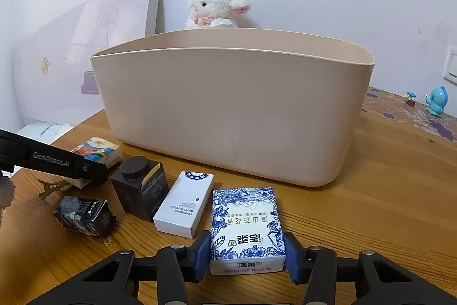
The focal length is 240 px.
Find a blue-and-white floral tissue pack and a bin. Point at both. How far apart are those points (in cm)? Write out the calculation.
Blue-and-white floral tissue pack: at (245, 226), depth ≈ 14.1 cm
Bin: at (236, 111), depth ≈ 17.5 cm
Gap in the image plane ≈ 8.1 cm
Depth gap = 17.5 − 14.1 = 3.4 cm
Total distance = √(gap in the image plane² + depth gap²) = √(8.1² + 3.4²) = 8.8 cm
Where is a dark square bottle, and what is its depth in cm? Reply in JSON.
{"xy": [140, 188], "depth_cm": 16.3}
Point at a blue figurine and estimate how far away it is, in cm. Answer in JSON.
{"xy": [436, 101], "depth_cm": 39.9}
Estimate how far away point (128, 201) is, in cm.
17.9
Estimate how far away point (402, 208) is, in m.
0.201
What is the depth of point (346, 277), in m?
0.087
